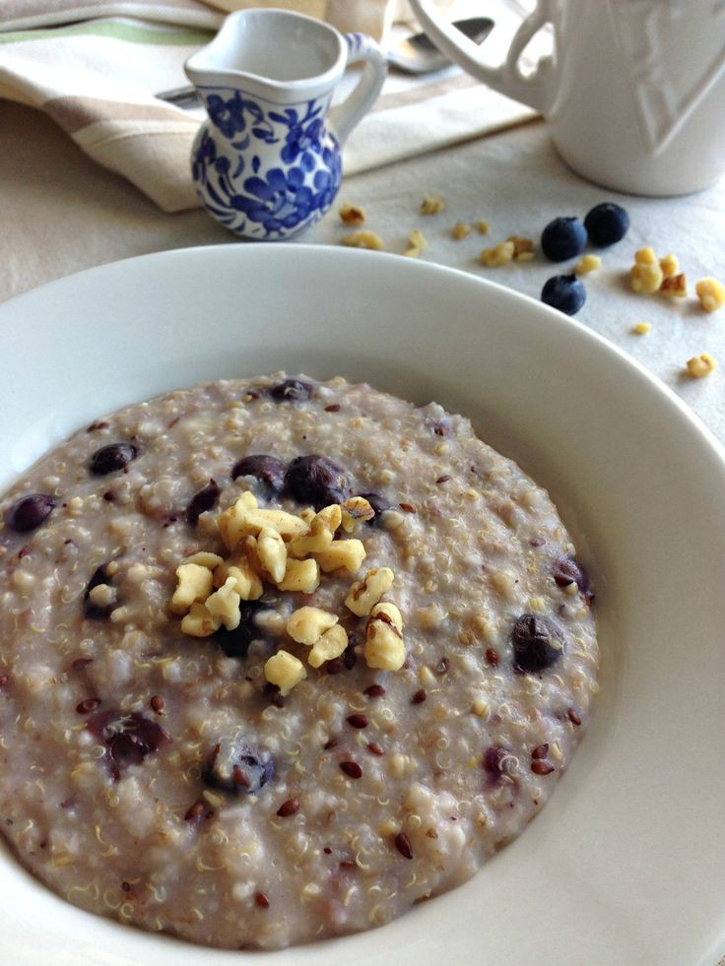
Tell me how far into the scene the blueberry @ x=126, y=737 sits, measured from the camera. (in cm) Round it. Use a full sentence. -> Looking through the camera, the blueberry @ x=126, y=737 is about 29 cm away.
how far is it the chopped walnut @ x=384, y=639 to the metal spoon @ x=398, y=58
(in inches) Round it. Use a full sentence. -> Taking depth into account, the chopped walnut @ x=384, y=639 and the metal spoon @ x=398, y=58 are 11 in apart.
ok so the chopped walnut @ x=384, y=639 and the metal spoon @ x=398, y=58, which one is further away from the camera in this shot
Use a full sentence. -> Of the chopped walnut @ x=384, y=639 and the metal spoon @ x=398, y=58, the one with the larger depth is the metal spoon.
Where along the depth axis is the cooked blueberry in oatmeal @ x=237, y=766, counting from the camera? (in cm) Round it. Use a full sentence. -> The depth of the cooked blueberry in oatmeal @ x=237, y=766 is 29 cm.
